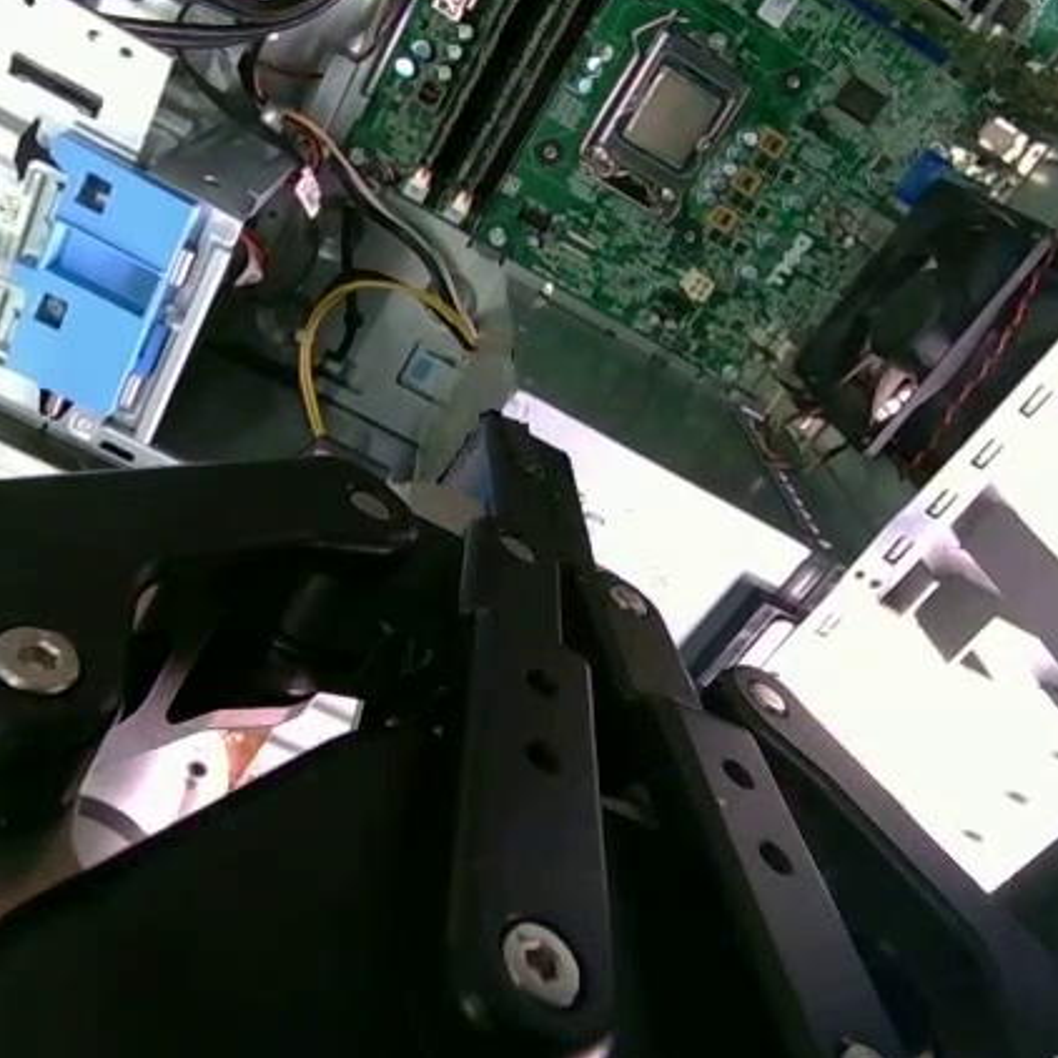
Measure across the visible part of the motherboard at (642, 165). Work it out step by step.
Actual span: about 25.6 cm
Endpoints: (364, 165), (948, 165)
Apparent span = 948 - 364 = 584 px
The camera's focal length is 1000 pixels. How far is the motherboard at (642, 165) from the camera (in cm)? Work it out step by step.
Depth = focal length * actual span / apparent span = 1000 * 25.6 / 584 = 43.8 cm
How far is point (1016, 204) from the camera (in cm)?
39.6
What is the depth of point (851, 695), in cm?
60.0
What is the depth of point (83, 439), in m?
0.350
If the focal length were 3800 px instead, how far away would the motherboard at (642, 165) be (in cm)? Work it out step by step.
Depth = focal length * actual span / apparent span = 3800 * 25.6 / 584 = 166.6 cm
